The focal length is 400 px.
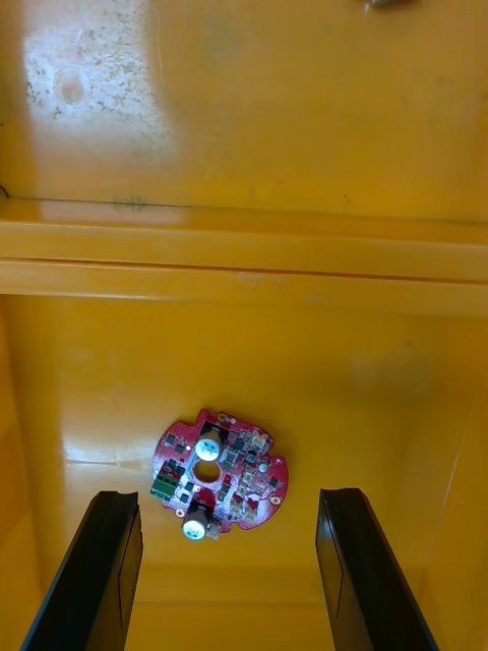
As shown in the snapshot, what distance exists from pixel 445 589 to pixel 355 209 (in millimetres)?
287

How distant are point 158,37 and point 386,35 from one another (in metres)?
0.113

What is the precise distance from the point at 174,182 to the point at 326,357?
0.456 ft

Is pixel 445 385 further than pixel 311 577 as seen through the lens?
No

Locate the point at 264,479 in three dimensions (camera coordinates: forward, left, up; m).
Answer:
(0.263, -0.020, -0.108)

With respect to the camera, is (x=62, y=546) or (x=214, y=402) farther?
(x=62, y=546)

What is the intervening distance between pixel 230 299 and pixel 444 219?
0.142 metres

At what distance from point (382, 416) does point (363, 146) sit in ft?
0.557

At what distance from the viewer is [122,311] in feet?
0.791

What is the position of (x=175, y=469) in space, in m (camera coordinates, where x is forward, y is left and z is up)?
(0.270, 0.040, -0.104)

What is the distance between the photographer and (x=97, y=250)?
16.5cm

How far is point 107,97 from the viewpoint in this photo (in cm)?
20.4

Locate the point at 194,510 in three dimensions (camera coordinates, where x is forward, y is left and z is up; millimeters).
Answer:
(273, 27, -133)

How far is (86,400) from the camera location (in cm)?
26.1

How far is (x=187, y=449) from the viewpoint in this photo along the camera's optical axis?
26.5 cm

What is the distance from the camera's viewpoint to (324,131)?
0.689 feet

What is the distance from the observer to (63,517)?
0.959 ft

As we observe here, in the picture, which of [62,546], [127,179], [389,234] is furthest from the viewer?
[62,546]

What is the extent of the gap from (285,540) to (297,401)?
0.120 m

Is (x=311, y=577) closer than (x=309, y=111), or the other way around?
(x=309, y=111)

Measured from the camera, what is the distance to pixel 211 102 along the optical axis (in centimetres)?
20.5

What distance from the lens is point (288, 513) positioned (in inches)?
11.48

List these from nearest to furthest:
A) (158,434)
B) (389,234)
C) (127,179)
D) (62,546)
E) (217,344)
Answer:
(389,234) < (127,179) < (217,344) < (158,434) < (62,546)
